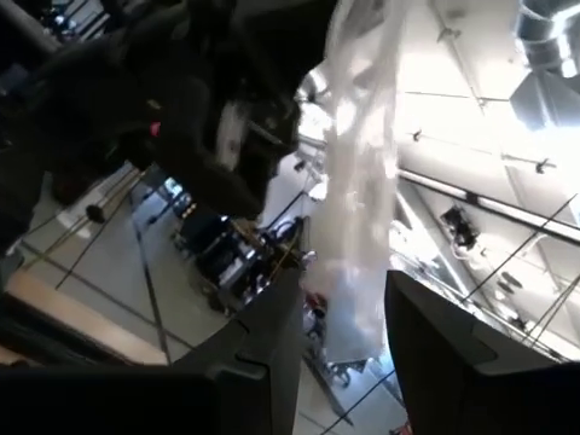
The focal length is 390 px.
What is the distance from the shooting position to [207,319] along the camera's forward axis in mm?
3693

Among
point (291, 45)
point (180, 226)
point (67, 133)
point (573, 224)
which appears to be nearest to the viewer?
point (291, 45)

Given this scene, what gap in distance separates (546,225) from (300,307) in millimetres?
3442

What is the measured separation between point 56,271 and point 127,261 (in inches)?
35.99

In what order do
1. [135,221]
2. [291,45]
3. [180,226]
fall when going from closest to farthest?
[291,45] → [135,221] → [180,226]

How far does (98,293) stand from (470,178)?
350.5 centimetres

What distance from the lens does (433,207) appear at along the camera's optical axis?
4648mm

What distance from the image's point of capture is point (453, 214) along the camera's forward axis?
445.0cm

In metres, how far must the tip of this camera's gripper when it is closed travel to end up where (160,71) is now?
0.166

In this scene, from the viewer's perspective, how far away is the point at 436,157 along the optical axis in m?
4.153

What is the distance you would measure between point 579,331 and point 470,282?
118.6 cm

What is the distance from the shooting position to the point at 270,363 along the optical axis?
0.198ft

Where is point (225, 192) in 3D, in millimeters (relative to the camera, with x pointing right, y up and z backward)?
(-29, 11, -176)

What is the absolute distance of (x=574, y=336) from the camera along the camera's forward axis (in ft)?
13.781

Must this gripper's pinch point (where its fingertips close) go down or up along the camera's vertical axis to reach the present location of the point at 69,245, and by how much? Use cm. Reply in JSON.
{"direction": "down", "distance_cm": 18.1}

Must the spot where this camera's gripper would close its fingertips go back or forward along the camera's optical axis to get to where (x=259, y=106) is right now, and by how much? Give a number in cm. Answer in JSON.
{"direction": "forward", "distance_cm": 10.2}

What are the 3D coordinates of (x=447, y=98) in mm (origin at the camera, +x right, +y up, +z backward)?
(1387, 1045, -3403)

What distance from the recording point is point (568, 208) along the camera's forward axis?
9.900ft

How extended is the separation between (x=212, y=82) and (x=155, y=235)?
15.053 feet

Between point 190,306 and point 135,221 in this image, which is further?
point 135,221

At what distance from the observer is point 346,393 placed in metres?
4.777

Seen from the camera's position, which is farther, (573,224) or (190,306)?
(190,306)

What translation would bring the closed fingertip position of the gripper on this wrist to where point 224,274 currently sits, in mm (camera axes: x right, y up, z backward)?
(-745, -623, -4301)

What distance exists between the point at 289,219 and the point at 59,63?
13.750 feet

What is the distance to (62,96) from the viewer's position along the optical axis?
0.809 ft

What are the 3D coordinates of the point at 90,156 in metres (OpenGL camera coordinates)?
(-0.139, 0.043, -0.277)

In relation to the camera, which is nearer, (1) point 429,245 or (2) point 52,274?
(2) point 52,274
